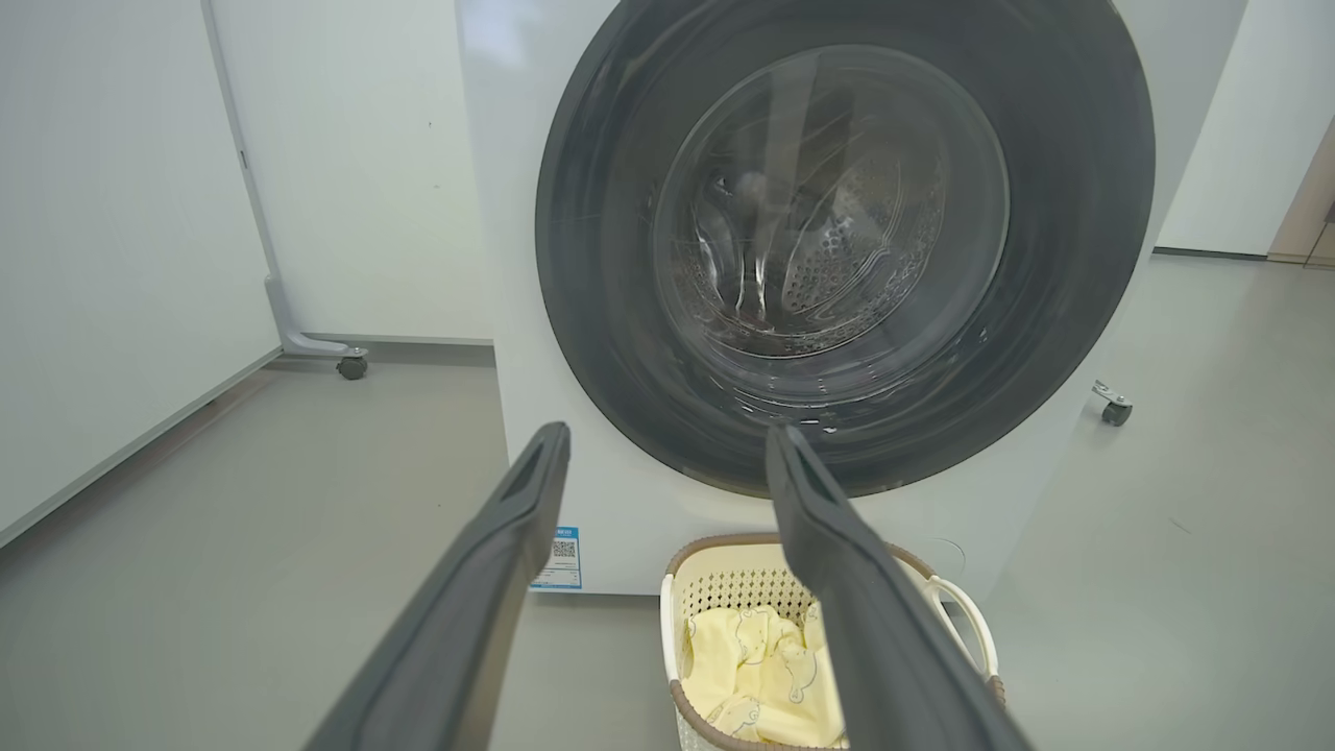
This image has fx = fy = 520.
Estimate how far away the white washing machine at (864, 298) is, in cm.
43.0
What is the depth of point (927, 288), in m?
0.471
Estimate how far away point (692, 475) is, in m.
0.499
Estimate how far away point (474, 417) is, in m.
1.012
